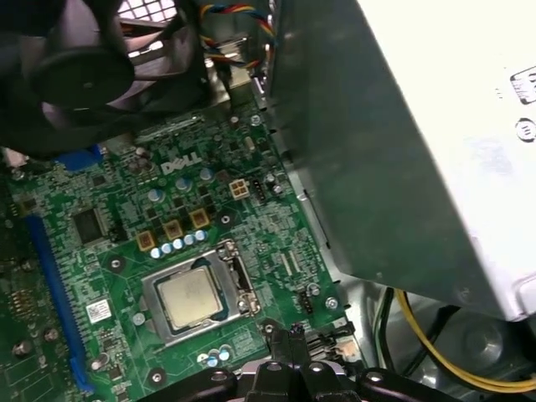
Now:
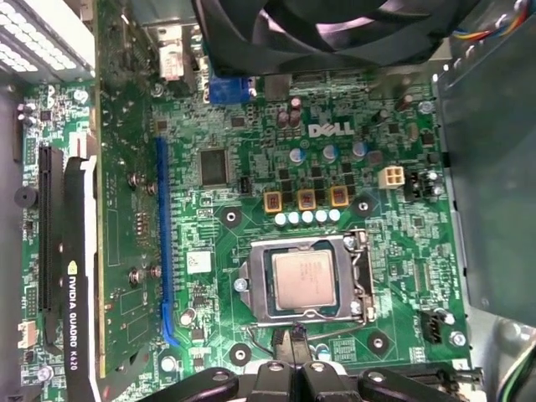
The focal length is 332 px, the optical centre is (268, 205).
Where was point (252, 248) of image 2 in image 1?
[143, 283]
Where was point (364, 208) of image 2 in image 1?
[227, 220]
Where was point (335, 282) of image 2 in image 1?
[217, 291]
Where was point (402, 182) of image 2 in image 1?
[247, 192]
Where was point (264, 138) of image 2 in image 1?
[126, 187]
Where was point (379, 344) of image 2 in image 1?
[270, 329]
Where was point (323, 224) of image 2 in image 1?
[196, 245]
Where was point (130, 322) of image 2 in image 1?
[24, 389]
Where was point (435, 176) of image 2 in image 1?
[272, 178]
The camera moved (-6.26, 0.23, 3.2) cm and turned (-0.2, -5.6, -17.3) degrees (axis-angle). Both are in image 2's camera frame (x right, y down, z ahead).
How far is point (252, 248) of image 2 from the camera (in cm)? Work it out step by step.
Match in image 1: (143, 283)
Lens distortion: small
With the camera's turn undone = (143, 283) rotated by (0.2, 5.6, 17.3) degrees = (162, 245)
Parallax in x = 162 - 252 = -90 px
Pixels from centre = 162 - 268 = -106 px
Depth = (focal length * move right - pixels from centre * move ahead) / parallax = (332 * (-6.26) - (-106) * 3.2) / (-90) = (-2078.32 - (-339.2)) / (-90) = -1739.12 / (-90) = 19.3 cm
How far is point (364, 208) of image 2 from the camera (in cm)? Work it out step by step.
Match in image 1: (227, 220)
Lens distortion: small
With the camera's turn undone = (227, 220) rotated by (0.2, 5.6, 17.3) degrees = (257, 211)
Parallax in x = 257 - 364 = -107 px
Pixels from centre = 257 - 268 = -11 px
Depth = (focal length * move right - pixels from centre * move ahead) / parallax = (332 * (-6.26) - (-11) * 3.2) / (-107) = (-2078.32 - (-35.2)) / (-107) = -2043.12 / (-107) = 19.1 cm
